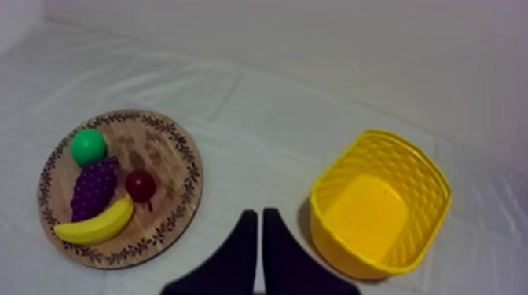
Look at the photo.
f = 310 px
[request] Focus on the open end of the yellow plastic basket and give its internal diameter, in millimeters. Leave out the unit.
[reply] 216
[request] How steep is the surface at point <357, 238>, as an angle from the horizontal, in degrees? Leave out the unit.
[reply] 1
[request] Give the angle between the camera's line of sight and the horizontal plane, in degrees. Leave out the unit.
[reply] 54
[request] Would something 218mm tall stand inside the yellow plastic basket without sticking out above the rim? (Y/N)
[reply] N
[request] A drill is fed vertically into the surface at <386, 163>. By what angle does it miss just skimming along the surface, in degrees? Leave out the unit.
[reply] 9
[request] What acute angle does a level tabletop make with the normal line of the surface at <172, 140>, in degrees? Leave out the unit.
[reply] 82
